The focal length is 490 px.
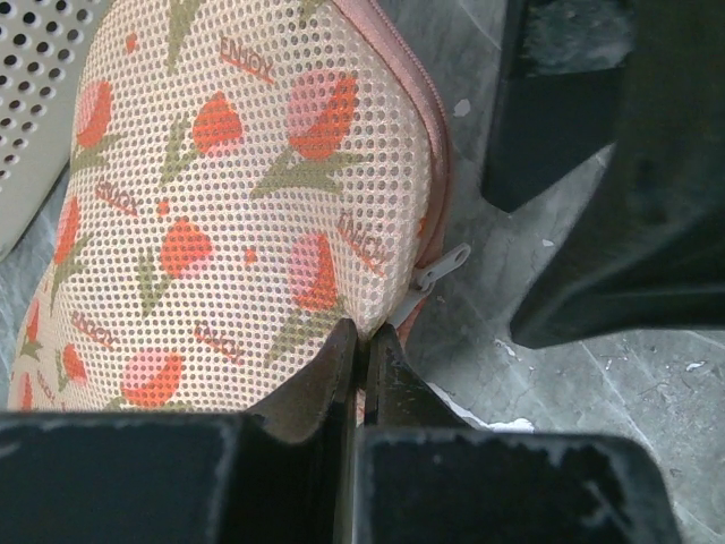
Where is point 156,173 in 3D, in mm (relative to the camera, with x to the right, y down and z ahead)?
(-71, -34, 172)

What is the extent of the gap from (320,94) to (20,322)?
0.962ft

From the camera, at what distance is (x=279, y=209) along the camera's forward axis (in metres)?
0.153

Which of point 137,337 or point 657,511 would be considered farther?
point 137,337

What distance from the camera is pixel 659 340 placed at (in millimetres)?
188

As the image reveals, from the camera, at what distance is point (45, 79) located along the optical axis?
238 mm

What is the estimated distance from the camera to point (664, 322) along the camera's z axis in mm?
102

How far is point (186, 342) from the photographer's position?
0.178 meters

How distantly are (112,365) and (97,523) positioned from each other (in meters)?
0.178

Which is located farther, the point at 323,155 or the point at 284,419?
the point at 323,155

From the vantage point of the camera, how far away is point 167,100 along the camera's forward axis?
16.6 cm

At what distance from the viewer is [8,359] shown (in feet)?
1.079

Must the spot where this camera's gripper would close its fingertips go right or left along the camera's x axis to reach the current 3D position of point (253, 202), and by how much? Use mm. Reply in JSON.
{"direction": "left", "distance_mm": 37}

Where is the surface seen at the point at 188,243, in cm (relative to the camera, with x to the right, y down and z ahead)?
(-6.0, -1.0, 17.2)

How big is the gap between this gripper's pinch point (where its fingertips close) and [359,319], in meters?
0.020

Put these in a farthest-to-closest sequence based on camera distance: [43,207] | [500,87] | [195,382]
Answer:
[43,207] > [195,382] > [500,87]

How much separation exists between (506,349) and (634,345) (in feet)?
0.168

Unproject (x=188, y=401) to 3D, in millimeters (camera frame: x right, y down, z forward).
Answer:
(-63, 47, 180)

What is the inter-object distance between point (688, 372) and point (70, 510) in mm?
215

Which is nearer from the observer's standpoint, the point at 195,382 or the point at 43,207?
the point at 195,382

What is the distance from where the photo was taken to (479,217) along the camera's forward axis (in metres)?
0.210

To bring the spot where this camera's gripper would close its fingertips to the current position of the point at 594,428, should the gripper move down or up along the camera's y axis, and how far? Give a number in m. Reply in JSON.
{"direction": "down", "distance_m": 0.048}

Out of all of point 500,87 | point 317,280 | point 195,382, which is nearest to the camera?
point 500,87

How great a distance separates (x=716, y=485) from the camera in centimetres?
18.5

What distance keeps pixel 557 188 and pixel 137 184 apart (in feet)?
0.530

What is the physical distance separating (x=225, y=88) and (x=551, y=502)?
0.150 metres

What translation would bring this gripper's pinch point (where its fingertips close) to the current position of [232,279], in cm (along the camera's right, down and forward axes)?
(-4.6, -1.6, 1.9)
